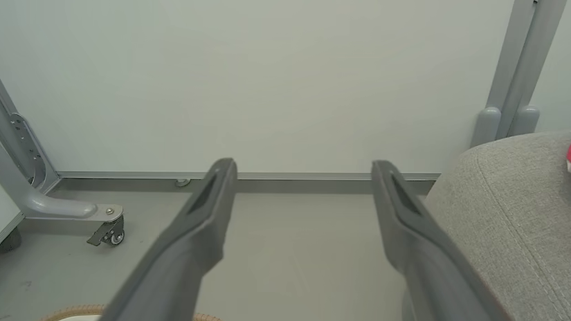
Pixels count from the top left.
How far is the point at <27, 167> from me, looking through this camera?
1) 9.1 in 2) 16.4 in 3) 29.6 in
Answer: 3
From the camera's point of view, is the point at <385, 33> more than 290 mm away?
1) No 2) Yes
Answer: 2
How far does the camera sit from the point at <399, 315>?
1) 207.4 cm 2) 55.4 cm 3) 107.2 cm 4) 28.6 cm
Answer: 2
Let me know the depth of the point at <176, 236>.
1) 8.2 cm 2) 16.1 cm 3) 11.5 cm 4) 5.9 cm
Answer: 1
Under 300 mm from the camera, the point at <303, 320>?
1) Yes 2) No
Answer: 2
